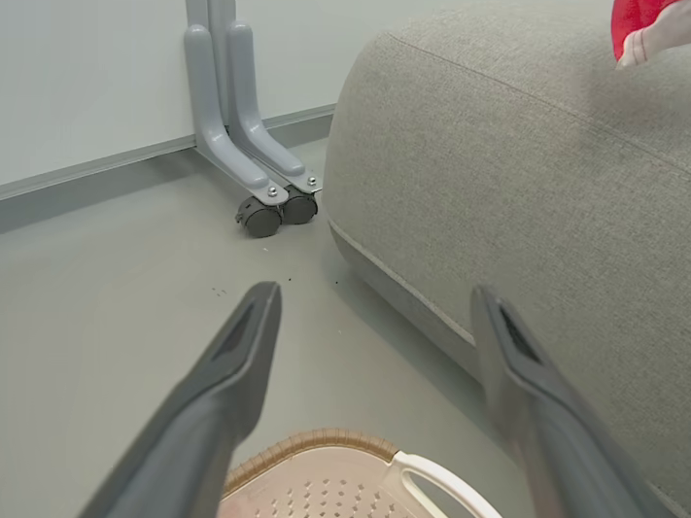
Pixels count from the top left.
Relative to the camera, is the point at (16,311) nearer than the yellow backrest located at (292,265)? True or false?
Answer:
no yellow backrest in this image
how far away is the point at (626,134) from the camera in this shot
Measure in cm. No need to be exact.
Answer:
~32 cm
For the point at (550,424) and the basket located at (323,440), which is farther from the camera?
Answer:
the basket located at (323,440)
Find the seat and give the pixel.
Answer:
(664,231)
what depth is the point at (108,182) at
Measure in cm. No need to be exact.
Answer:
~76 cm
